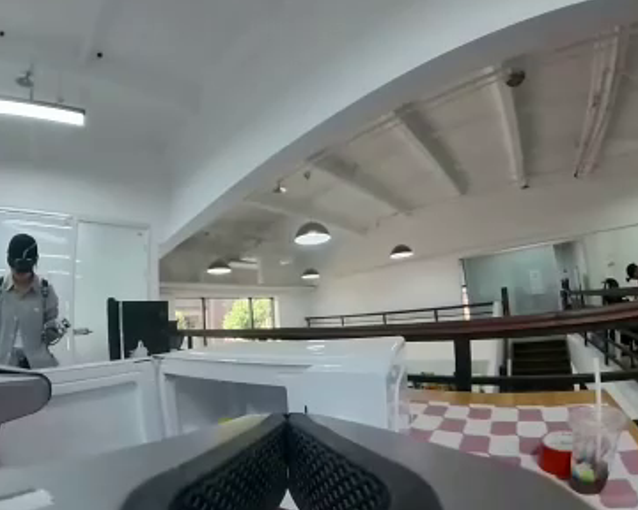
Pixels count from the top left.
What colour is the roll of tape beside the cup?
Red
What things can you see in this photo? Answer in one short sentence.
I can see a person, an open white appliance, a checkered cloth, a plastic cup, a roll of tape, railings, stairs and hanging lamps.
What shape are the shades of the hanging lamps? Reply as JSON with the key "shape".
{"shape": "dome"}
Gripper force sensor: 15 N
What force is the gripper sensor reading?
15 N
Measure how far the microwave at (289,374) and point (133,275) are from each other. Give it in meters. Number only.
3.32
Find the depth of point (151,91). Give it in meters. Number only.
2.31
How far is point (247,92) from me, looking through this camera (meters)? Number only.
1.94
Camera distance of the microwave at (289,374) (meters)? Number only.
0.34
